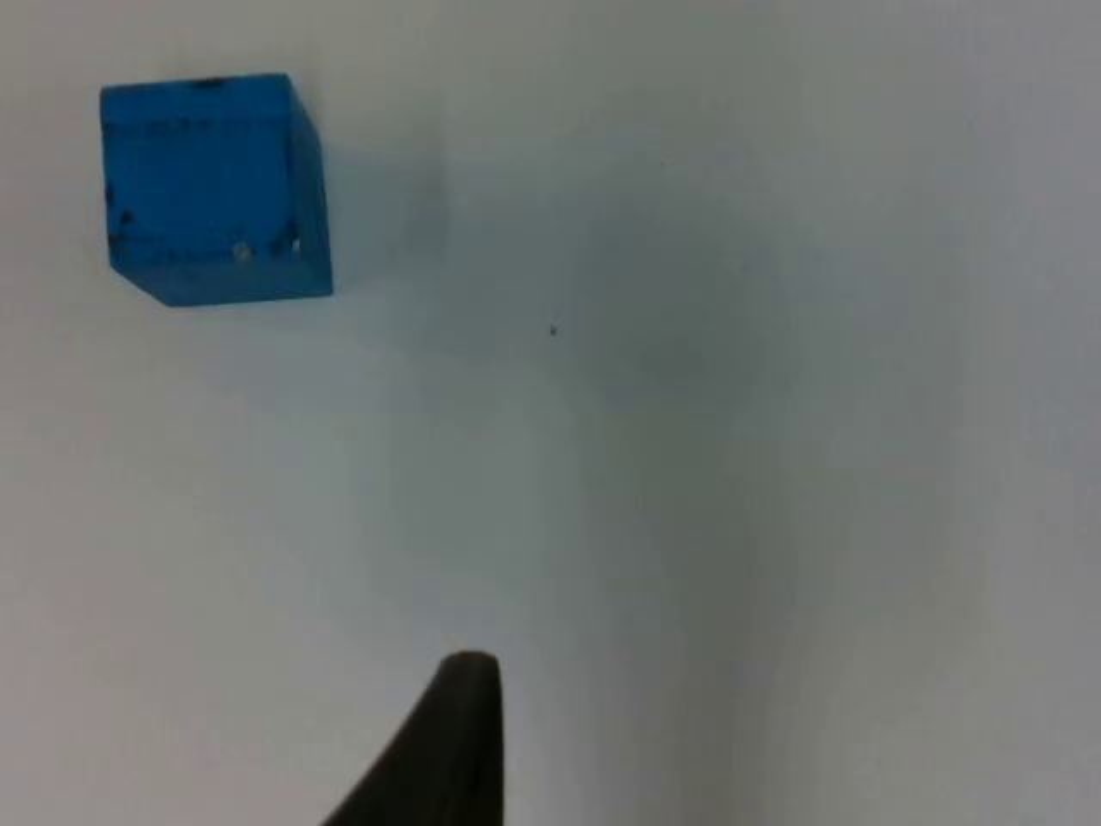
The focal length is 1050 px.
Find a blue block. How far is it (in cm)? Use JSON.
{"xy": [209, 186], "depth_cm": 28.0}
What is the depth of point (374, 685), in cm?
31.7
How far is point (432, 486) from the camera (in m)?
0.323
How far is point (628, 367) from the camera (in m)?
0.328
